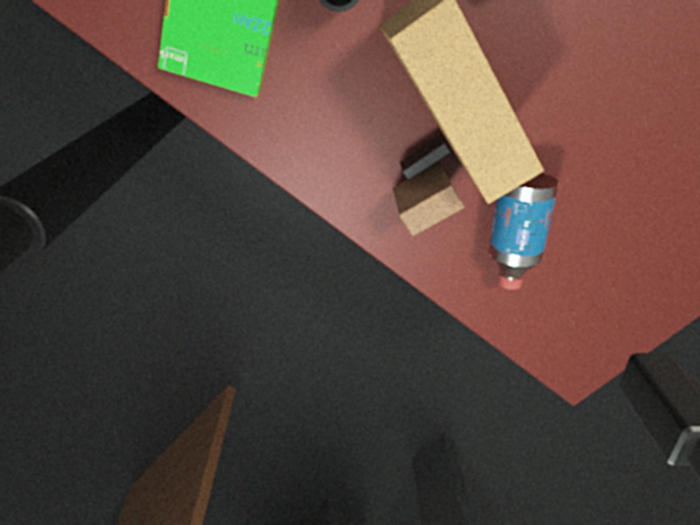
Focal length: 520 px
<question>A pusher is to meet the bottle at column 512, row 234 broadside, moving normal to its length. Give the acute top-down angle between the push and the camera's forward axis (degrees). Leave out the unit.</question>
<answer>89</answer>
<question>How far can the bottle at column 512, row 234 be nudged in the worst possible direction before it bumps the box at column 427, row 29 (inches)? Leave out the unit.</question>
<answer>1.4</answer>
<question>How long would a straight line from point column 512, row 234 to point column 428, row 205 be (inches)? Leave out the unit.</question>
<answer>4.6</answer>
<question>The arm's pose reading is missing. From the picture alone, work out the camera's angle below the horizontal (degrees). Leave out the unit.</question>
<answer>61</answer>
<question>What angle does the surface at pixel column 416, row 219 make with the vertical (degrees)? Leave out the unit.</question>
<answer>90</answer>
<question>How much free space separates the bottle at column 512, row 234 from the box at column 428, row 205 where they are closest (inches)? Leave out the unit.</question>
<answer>2.0</answer>
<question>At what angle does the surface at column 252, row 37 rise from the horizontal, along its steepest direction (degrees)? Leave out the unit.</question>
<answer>0</answer>
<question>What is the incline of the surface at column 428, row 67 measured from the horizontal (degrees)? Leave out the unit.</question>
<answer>0</answer>
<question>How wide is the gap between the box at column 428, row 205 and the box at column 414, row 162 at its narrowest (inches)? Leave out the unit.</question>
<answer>0.4</answer>
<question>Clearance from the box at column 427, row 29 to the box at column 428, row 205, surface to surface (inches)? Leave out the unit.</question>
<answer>0.8</answer>
